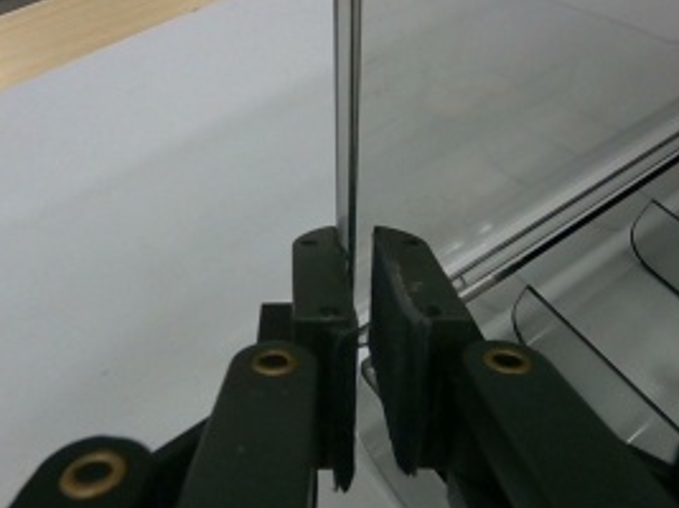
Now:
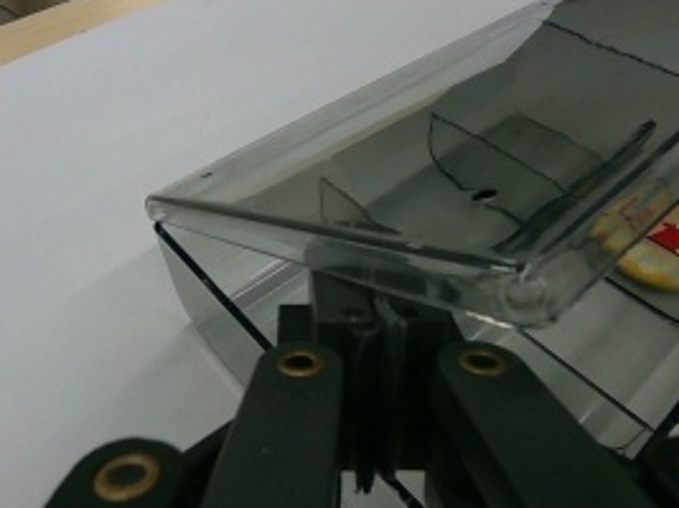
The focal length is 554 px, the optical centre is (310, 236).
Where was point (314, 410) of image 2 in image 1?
on the gripper
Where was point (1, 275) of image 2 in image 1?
[126, 344]
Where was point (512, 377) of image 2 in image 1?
on the gripper
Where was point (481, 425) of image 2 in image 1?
on the gripper
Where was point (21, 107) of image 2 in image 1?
[131, 108]
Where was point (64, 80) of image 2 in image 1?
[178, 74]
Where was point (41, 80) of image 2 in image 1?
[151, 72]
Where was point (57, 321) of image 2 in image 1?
[196, 417]
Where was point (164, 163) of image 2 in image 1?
[302, 206]
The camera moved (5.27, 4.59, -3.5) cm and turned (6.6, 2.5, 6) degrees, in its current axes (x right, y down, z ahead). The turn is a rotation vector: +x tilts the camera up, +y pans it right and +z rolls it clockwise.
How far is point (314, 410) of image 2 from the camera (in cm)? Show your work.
Match in image 1: it moves with the camera, so can't triangulate
Depth ≈ 6.2 cm
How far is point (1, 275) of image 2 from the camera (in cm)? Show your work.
Match in image 1: (126, 344)
Lens distortion: small
Without the rotation = (126, 344) rotated by (-6.6, -2.5, -6) degrees = (109, 435)
Parallax in y = 435 - 275 = 160 px
Pixels from centre = 435 - 236 = 199 px
Depth = (focal length × move down - pixels from centre × move ahead) / parallax = (554 × 4.59 - 199 × (-3.5)) / 160 = (2542.86 - (-696.5)) / 160 = 3239.36 / 160 = 20.2 cm
